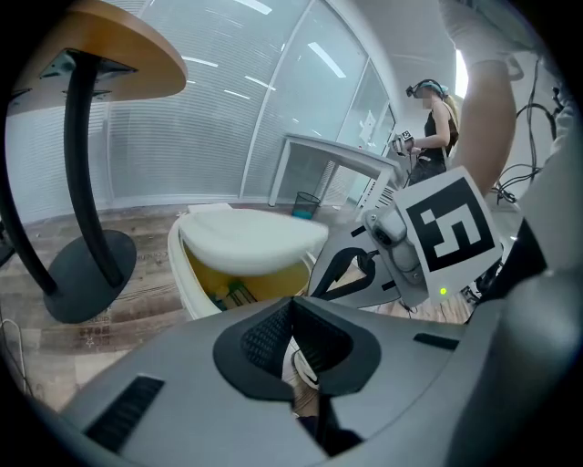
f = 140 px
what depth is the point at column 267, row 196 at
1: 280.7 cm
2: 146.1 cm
2: 146.1 cm
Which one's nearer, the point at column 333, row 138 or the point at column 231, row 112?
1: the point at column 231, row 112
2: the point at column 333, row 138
1: the point at column 231, row 112
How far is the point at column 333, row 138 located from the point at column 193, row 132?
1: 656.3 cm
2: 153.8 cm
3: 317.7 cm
2: 153.8 cm
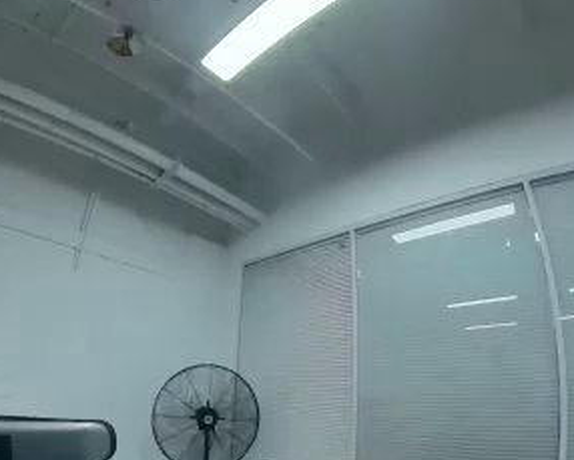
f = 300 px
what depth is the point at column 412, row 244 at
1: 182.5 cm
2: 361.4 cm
1: 182.5 cm
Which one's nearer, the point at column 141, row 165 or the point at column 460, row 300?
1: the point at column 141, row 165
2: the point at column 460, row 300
2: the point at column 460, row 300
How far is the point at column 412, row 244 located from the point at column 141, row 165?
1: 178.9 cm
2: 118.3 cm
1: 178.9 cm
